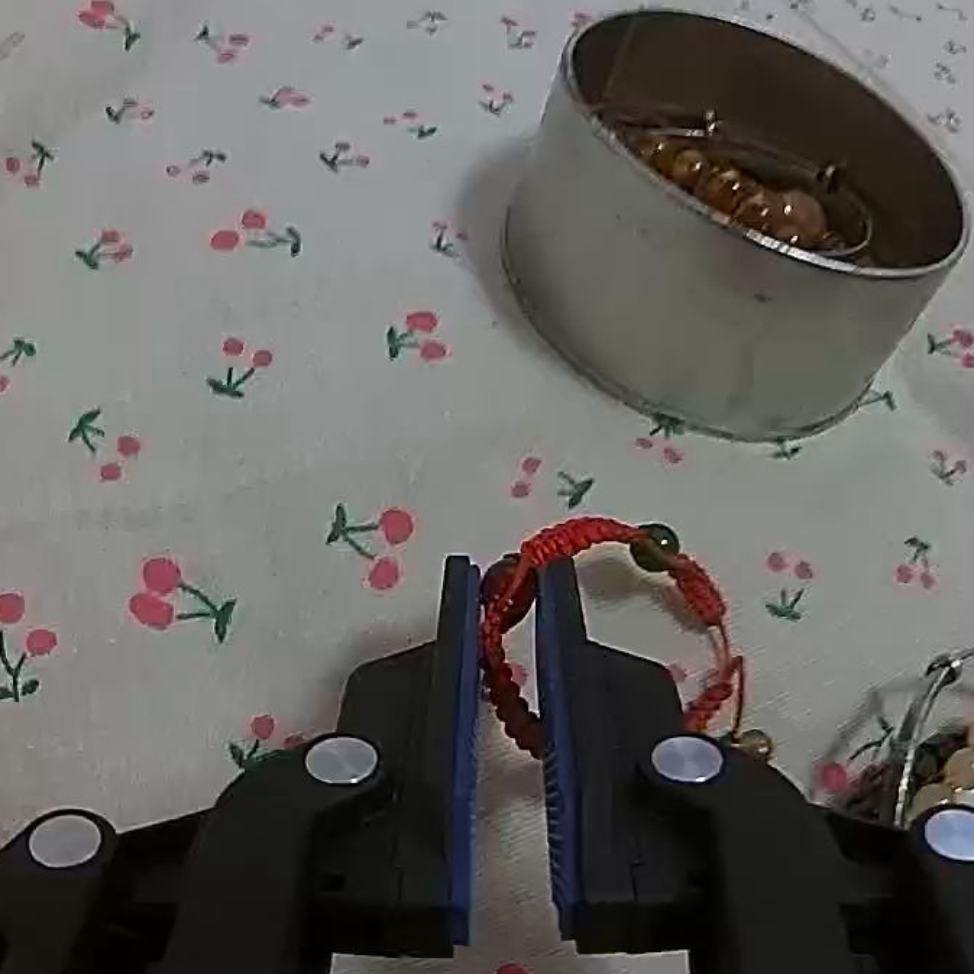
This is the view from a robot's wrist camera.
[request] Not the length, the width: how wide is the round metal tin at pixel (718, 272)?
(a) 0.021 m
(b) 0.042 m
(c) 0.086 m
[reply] (c) 0.086 m
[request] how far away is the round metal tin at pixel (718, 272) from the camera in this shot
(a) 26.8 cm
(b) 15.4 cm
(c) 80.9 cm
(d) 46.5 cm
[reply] (b) 15.4 cm
